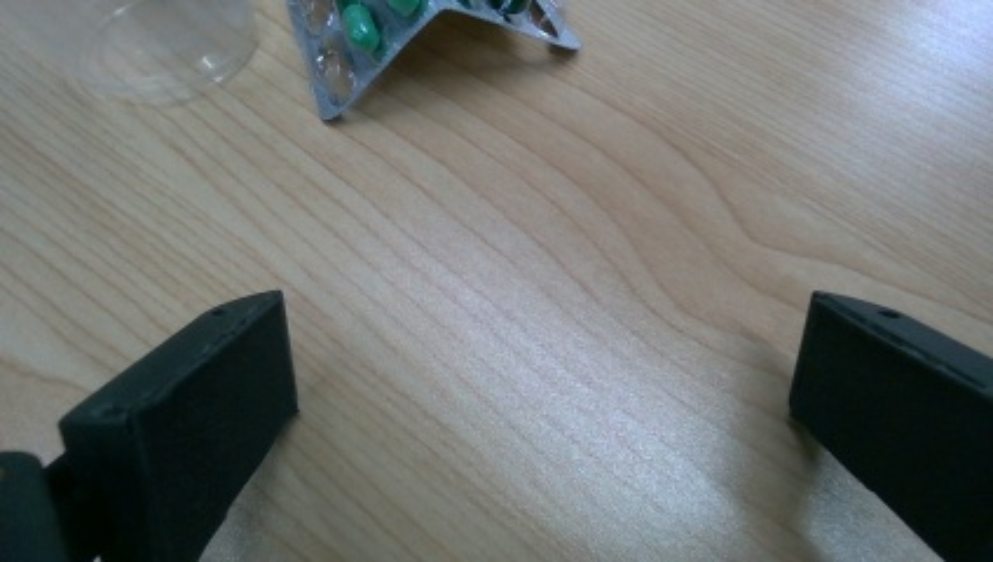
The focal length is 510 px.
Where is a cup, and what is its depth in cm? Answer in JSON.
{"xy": [146, 50], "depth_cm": 13.9}
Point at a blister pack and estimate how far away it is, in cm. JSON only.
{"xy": [352, 31], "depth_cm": 11.5}
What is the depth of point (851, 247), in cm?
11.0
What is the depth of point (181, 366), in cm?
6.1
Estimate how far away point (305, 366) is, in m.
0.100
